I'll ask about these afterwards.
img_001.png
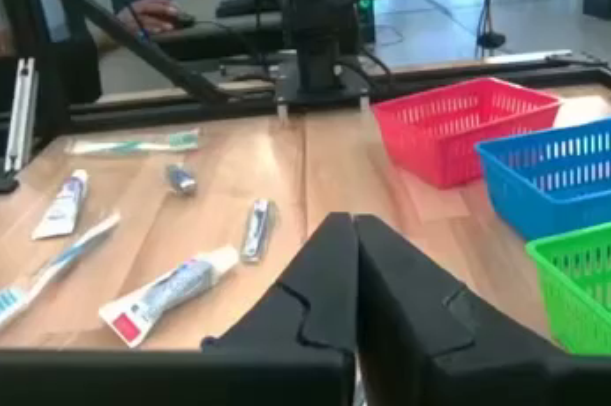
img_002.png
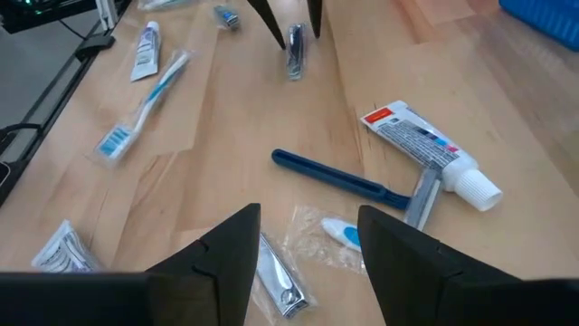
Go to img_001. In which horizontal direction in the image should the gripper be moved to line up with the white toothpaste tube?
left
